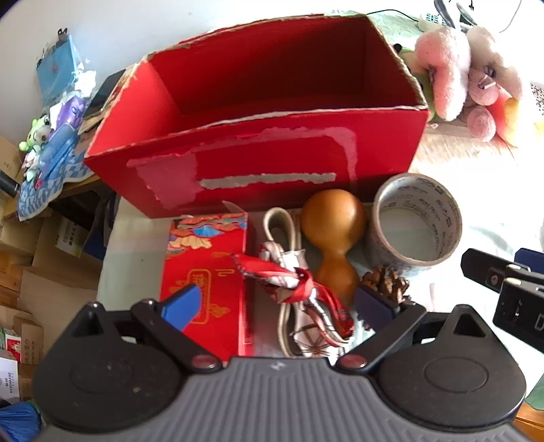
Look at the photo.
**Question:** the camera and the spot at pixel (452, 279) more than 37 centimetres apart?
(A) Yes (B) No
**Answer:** (B) No

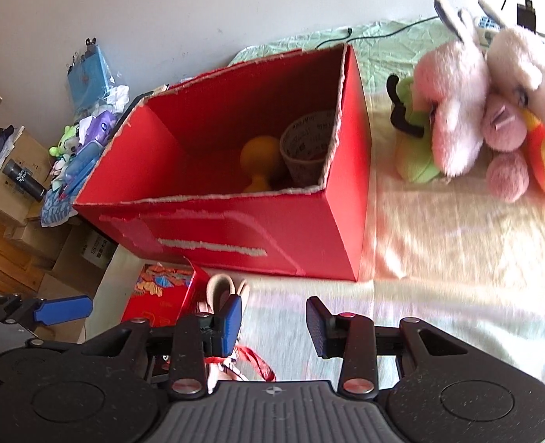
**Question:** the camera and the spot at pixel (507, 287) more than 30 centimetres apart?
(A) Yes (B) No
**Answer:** (B) No

